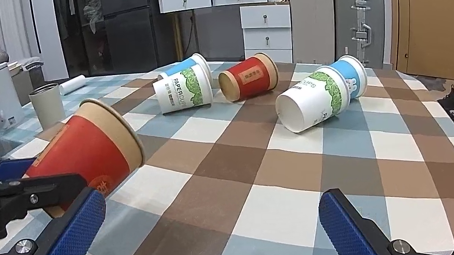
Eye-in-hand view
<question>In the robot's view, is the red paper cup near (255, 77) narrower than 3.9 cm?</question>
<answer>no</answer>
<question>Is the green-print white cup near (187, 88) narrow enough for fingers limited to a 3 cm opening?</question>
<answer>no</answer>
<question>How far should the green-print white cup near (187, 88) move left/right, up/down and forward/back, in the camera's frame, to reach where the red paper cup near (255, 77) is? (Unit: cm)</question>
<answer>10.9 right, then 2.2 up, then 1.9 forward</answer>
